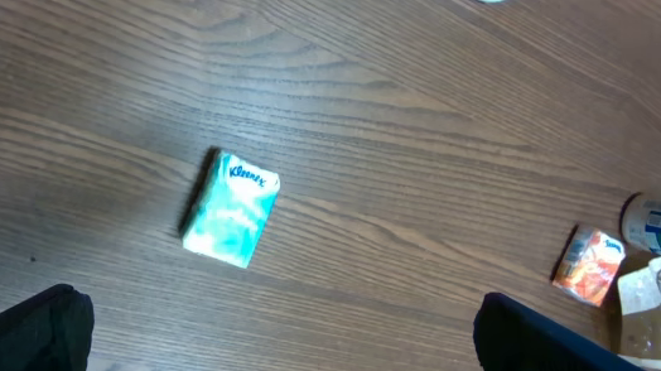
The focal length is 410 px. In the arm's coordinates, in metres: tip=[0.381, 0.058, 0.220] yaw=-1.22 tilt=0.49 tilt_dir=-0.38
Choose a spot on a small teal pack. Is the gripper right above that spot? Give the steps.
Small teal pack: at (233, 203)
Going straight down, the gripper lands at: (174, 180)
Gap right in the picture ≈ 0.039 m
Gap up in the picture ≈ -0.014 m
Picture right, in the arm's axes = (cos(yaw), sin(yaw)) = (cos(-1.22), sin(-1.22)) = (0.344, -0.939)
Picture up, in the arm's axes = (-sin(yaw), cos(yaw)) = (0.939, 0.344)
Move = gap right * picture right + gap up * picture up = 0.039 * (0.344, -0.939) + (-0.014) * (0.939, 0.344) = (0.000, -0.041) m
New position = tip + move = (0.381, 0.058) + (0.000, -0.041) = (0.381, 0.017) m
Distance to move = sqrt(0.000^2 + (-0.041)^2) = 0.041 m
Lined up (within 0.02 m)? 0.041 >= 0.02, so no
